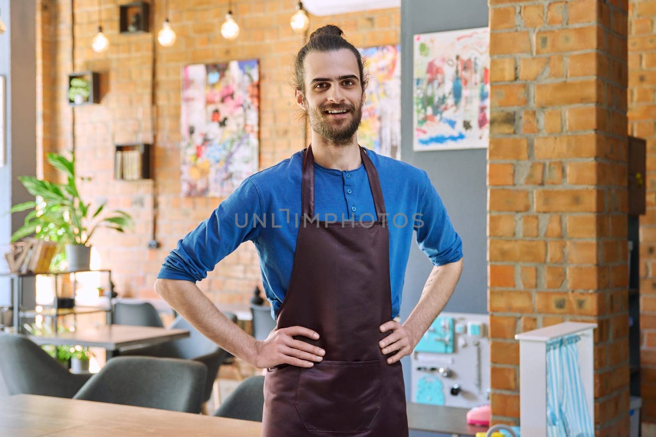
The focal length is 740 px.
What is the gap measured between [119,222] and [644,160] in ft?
10.7

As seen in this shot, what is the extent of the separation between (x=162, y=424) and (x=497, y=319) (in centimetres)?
113

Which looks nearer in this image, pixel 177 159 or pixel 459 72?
pixel 459 72

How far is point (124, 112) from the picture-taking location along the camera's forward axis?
6.62m

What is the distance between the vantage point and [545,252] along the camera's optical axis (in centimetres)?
240

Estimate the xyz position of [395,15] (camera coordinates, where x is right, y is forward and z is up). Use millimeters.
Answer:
(510, 5523, 1524)

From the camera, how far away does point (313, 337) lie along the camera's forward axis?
59.2 inches

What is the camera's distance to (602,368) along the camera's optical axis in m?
2.43

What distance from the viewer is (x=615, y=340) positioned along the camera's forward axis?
252cm

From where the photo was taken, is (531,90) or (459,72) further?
(459,72)

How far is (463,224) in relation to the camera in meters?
3.53

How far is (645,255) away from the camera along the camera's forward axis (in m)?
4.51

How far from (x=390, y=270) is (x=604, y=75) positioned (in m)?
1.24

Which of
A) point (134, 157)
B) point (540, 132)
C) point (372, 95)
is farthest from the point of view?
point (134, 157)

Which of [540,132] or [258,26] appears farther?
[258,26]

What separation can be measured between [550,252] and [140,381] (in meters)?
1.56

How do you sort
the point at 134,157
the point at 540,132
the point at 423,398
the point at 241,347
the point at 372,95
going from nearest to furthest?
the point at 241,347, the point at 540,132, the point at 423,398, the point at 372,95, the point at 134,157

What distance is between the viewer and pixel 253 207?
1569 millimetres

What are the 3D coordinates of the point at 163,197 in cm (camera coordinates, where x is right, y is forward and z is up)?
(-143, 641, 18)

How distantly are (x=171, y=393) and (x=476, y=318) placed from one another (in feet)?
4.70

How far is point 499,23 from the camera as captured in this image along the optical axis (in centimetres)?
245

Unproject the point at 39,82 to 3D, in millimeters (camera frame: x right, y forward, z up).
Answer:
(-2710, 6922, 1281)

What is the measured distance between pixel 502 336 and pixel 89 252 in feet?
10.0
